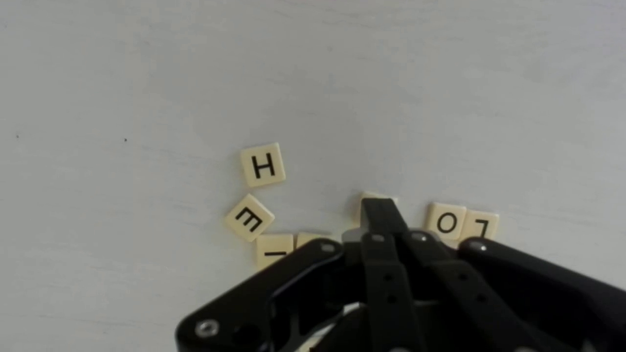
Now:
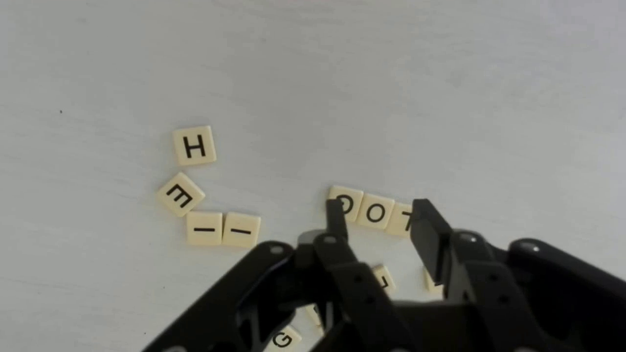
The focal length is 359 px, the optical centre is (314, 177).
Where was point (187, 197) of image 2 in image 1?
[256, 220]
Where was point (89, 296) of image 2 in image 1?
[158, 331]
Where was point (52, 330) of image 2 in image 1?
out of view
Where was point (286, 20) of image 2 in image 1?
[353, 26]
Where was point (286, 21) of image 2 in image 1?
[353, 27]
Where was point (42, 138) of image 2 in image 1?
[109, 168]
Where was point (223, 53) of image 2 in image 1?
[289, 66]
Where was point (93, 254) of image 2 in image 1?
[161, 286]
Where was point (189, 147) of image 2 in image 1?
[257, 167]
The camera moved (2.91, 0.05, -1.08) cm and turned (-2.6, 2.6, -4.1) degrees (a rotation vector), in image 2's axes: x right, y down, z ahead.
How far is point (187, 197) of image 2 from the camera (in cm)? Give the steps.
Same point in image 1: (256, 220)
Lens distortion: small
Without the rotation = (256, 220) rotated by (2.6, -2.6, 4.1) degrees = (237, 199)
Parallax in x = 237 - 187 = 50 px
Pixels from centre = 237 - 314 = -77 px
Depth = (focal length * move right - pixels from centre * move ahead) / parallax = (359 * 2.91 - (-77) * (-1.08)) / 50 = (1044.69 - 83.16) / 50 = 961.53 / 50 = 19.2 cm
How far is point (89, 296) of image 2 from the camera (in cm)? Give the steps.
Same point in image 1: (158, 331)
Lens distortion: small
Without the rotation = (158, 331) rotated by (2.6, -2.6, 4.1) degrees = (131, 303)
Parallax in x = 131 - 89 = 42 px
Pixels from centre = 131 - 314 = -183 px
Depth = (focal length * move right - pixels from centre * move ahead) / parallax = (359 * 2.91 - (-183) * (-1.08)) / 42 = (1044.69 - 197.64) / 42 = 847.05 / 42 = 20.2 cm
